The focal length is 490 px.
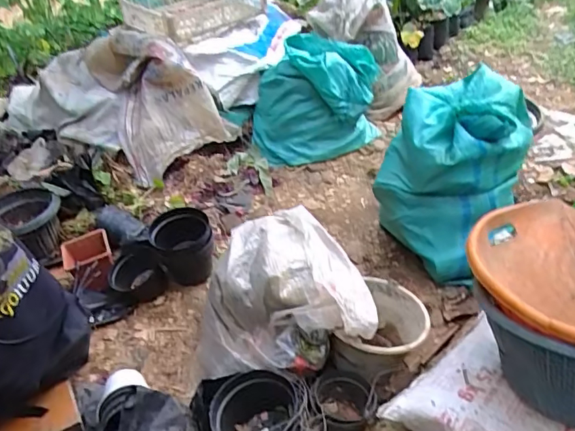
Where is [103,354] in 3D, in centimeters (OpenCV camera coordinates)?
(-48.5, 36.8, 129.5)

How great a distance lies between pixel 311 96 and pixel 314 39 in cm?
36.7

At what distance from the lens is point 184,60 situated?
2.060 meters

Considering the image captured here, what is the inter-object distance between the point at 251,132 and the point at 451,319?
3.808 feet

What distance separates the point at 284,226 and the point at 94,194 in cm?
77.4

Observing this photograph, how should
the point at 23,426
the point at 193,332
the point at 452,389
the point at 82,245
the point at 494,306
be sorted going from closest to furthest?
the point at 494,306
the point at 452,389
the point at 23,426
the point at 193,332
the point at 82,245

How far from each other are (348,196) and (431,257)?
1.582 feet

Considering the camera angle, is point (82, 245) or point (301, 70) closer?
point (82, 245)

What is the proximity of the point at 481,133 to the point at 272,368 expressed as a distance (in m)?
0.775

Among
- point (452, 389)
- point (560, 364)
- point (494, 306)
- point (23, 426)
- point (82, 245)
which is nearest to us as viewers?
point (560, 364)

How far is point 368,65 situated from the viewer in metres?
1.873

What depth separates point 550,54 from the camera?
97.82 inches

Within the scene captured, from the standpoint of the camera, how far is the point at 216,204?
1733 mm

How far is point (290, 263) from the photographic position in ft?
3.831

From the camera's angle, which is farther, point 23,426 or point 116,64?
point 116,64

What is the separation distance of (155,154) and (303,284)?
3.230ft

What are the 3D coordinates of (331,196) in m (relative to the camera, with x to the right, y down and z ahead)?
(0.159, -0.070, 1.762)

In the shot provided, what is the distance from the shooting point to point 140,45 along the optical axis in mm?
2148

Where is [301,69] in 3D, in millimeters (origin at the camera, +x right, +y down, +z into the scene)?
(54, -555, 1862)

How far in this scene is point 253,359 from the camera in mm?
1118

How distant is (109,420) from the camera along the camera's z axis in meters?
1.051

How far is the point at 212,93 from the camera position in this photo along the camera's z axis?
215.8 cm

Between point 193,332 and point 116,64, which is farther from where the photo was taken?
point 116,64
